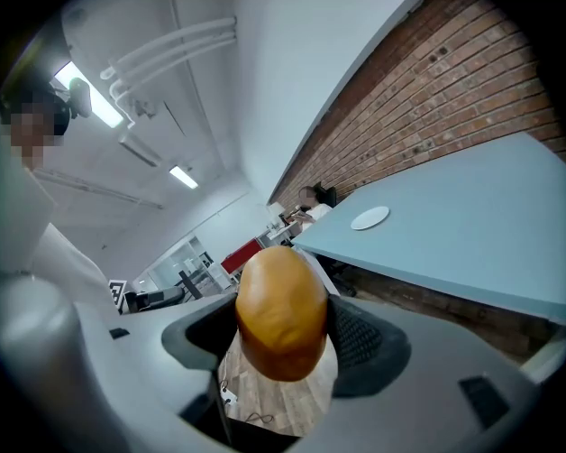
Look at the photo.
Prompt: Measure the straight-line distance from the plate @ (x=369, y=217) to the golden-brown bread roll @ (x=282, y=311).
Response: 0.53 m

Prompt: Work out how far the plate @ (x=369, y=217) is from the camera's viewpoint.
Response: 0.48 m

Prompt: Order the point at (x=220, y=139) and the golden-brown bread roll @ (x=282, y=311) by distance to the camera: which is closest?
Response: The golden-brown bread roll @ (x=282, y=311)

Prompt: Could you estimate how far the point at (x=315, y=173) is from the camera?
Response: 1.54 m

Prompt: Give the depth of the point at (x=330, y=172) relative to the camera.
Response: 1.32 m

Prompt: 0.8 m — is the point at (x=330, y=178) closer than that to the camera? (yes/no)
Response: No

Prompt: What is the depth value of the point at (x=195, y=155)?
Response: 2.54 m

